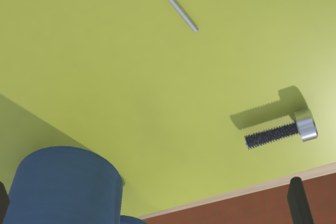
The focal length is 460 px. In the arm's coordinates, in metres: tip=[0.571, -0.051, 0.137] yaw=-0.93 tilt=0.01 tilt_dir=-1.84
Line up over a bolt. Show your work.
Bolt: pixel (298, 126)
Spot straight below the gripper: (155, 8)
Gap right in the picture ≈ 0.081 m
Gap up in the picture ≈ -0.068 m
Picture right, in the arm's axes = (cos(yaw), sin(yaw)) = (cos(-0.93), sin(-0.93)) = (0.598, -0.802)
Picture up, in the arm's axes = (-sin(yaw), cos(yaw)) = (0.802, 0.598)
Move = gap right × picture right + gap up × picture up = 0.081 × (0.598, -0.802) + (-0.068) × (0.802, 0.598) = (-0.006, -0.106) m
New position = tip + move = (0.571, -0.051) + (-0.006, -0.106) = (0.565, -0.157) m
Length of the move = √((-0.006)² + (-0.106)²) = 0.106 m
Already lined up (within 0.02 m)? 0.106 ≥ 0.02, so no
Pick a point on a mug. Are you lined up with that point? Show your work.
Mug: pixel (66, 219)
Spot straight below the gripper: (155, 8)
Gap right in the picture ≈ -0.053 m
Gap up in the picture ≈ -0.096 m
Picture right, in the arm's axes = (cos(yaw), sin(yaw)) = (cos(-0.93), sin(-0.93)) = (0.598, -0.802)
Picture up, in the arm's axes = (-sin(yaw), cos(yaw)) = (0.802, 0.598)
Move = gap right × picture right + gap up × picture up = -0.053 × (0.598, -0.802) + (-0.096) × (0.802, 0.598) = (-0.109, -0.015) m
New position = tip + move = (0.571, -0.051) + (-0.109, -0.015) = (0.462, -0.066) m
Length of the move = √((-0.109)² + (-0.015)²) = 0.110 m
Lined up (within 0.02 m)? 0.110 ≥ 0.02, so no
